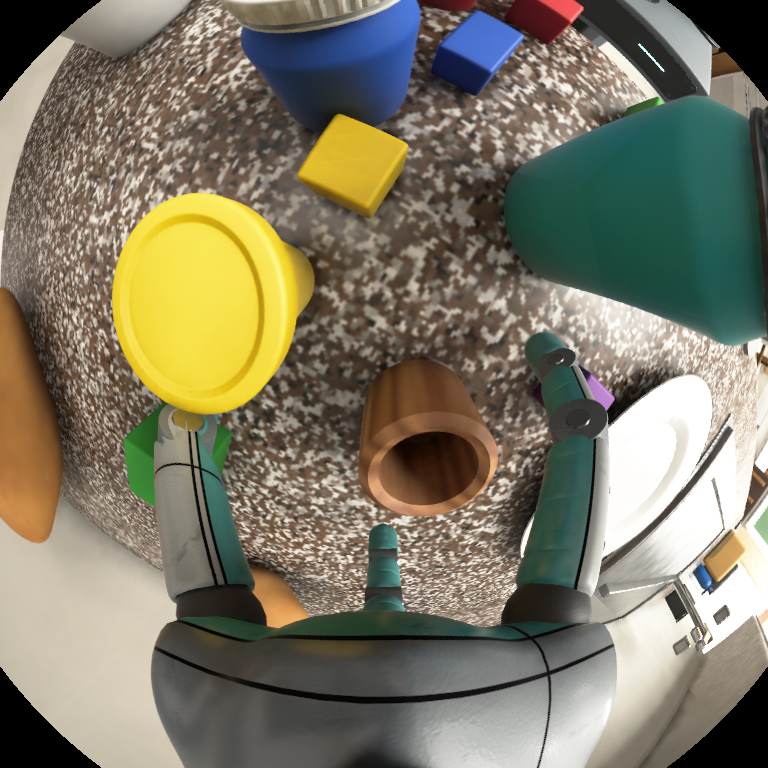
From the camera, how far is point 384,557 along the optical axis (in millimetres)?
138

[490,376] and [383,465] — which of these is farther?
[490,376]

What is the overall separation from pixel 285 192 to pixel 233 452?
15.5 centimetres

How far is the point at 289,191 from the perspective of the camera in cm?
10.5

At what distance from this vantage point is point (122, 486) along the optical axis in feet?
0.637

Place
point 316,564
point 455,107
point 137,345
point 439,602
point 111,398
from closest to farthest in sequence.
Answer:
point 137,345
point 455,107
point 111,398
point 316,564
point 439,602

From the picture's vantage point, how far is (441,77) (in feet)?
0.250

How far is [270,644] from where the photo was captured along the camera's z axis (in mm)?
21

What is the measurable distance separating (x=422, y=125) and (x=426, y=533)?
0.259 m

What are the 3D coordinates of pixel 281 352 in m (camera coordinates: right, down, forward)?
(-0.023, -0.007, 0.061)

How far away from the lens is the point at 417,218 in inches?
4.40

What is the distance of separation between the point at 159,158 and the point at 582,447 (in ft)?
0.728

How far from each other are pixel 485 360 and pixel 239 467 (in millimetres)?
168

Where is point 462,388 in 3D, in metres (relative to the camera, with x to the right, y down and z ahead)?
(0.035, 0.002, 0.126)

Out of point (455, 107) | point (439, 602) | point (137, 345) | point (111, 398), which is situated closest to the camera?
point (137, 345)

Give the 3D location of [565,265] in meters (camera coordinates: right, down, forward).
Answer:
(0.064, -0.042, 0.082)

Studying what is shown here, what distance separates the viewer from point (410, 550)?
21.3 centimetres

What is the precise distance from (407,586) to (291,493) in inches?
6.86

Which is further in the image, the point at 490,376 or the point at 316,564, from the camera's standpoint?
the point at 316,564

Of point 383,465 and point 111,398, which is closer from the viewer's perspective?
point 383,465

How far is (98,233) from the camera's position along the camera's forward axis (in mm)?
99

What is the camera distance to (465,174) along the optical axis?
0.102 metres

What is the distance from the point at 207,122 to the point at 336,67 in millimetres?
99
